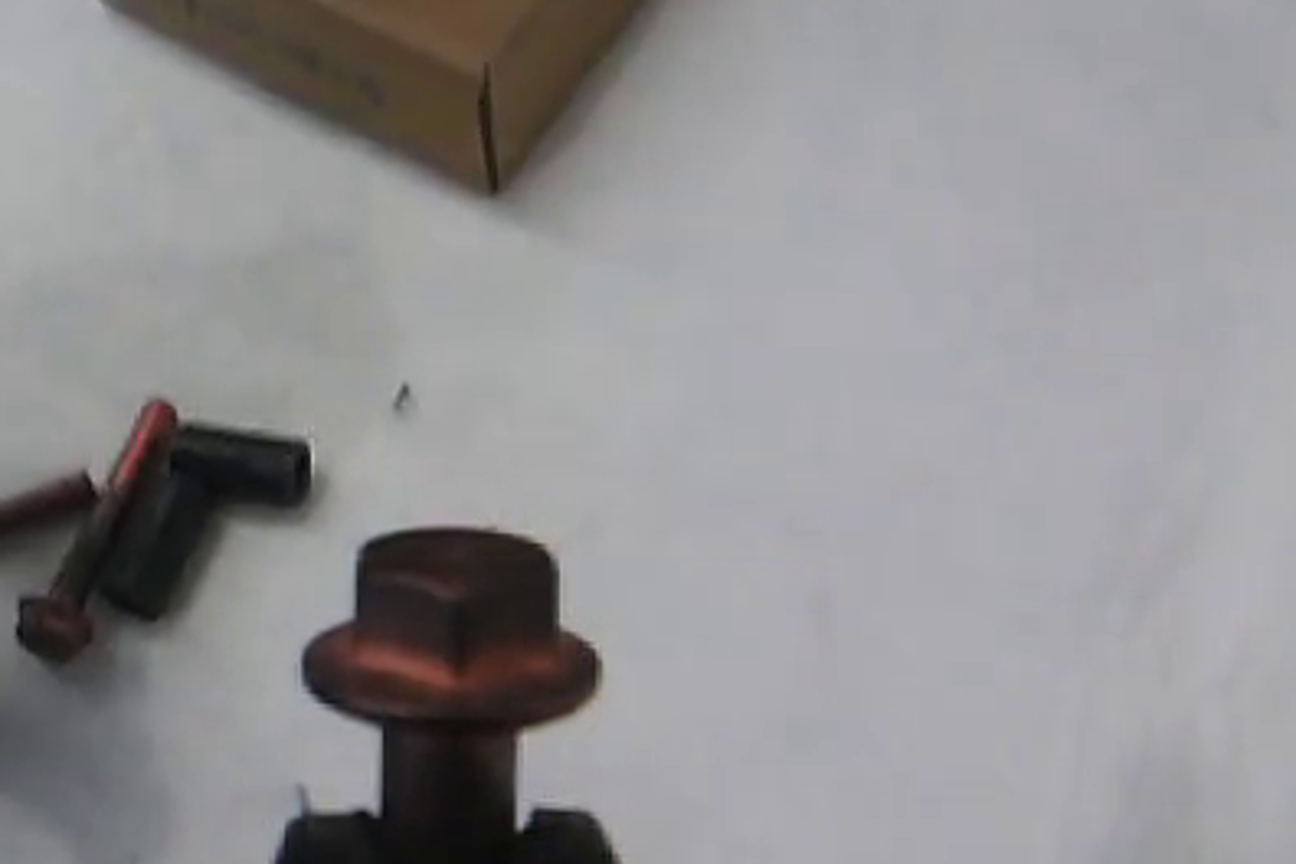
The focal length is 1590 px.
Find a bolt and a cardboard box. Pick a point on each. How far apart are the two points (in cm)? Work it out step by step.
Bolt: pixel (60, 633), depth ~ 39.0 cm
Cardboard box: pixel (453, 54), depth ~ 42.2 cm
Difference across the image ~ 17.7 cm
Depth difference = 42.2 - 39.0 = 3.2 cm
Straight-line distance = sqrt(difference across the image**2 + depth difference**2) = sqrt(17.7**2 + 3.2**2) = 18.0 cm
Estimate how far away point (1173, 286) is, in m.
0.432
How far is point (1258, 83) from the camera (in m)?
0.461
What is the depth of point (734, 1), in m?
0.490
